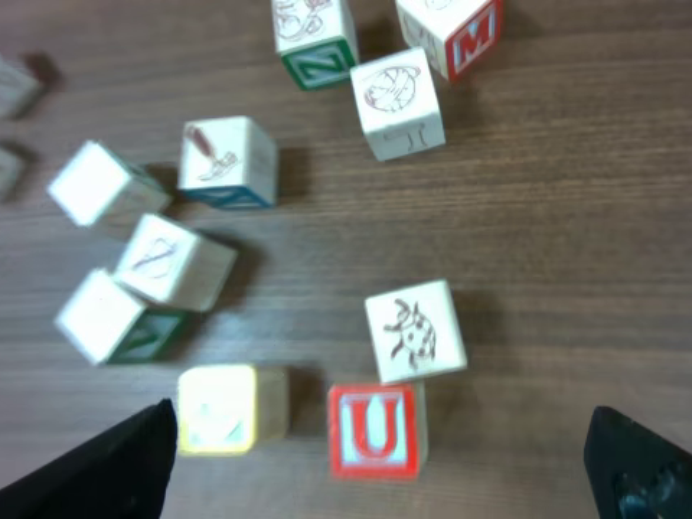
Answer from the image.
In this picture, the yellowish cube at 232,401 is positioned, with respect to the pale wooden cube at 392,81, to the left.
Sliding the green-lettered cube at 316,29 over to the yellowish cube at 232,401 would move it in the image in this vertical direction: down.
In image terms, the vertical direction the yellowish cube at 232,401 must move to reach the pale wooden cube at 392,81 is up.
